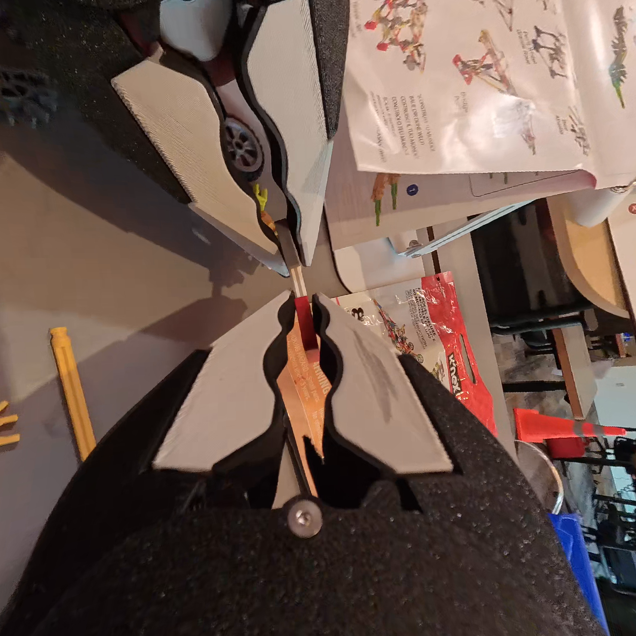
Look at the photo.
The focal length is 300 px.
What's the camera depth reading for the surface at (559, 428)? Reply in plain English.
The surface at (559, 428) appears at a camera distance of 253.2 cm.
Compute the depth of the surface at (143, 80) in camera coordinates. Reply in plain English.
The camera depth at the surface at (143, 80) is 9.1 cm.
Which is closest to the camera between the surface at (247, 367) and the surface at (142, 381)? Reply in plain English.
Of the surface at (247, 367) and the surface at (142, 381), nearest the camera position is the surface at (247, 367).
How far away does the surface at (583, 470) sit from the point where this was shot? Reply in plain English.
The estimated depth of the surface at (583, 470) from the camera is 403.0 cm.
In three-dimensional space, how far apart are the surface at (448, 114) and the surface at (142, 381)? Reply in plain English.
As the crow flies, the surface at (448, 114) to the surface at (142, 381) is 18.9 cm.
